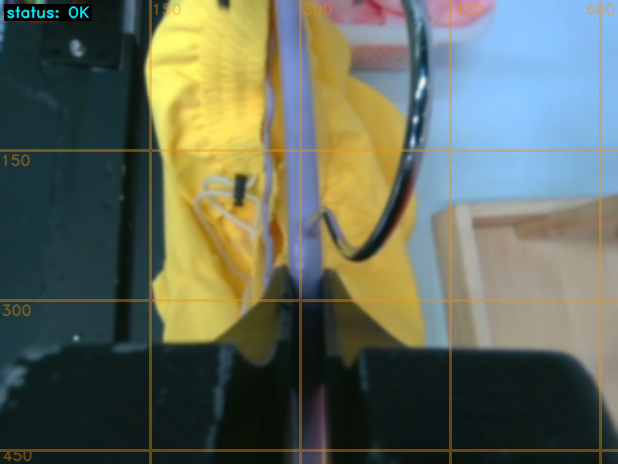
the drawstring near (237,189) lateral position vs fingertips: 5.6 cm left
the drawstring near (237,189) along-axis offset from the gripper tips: 12.4 cm
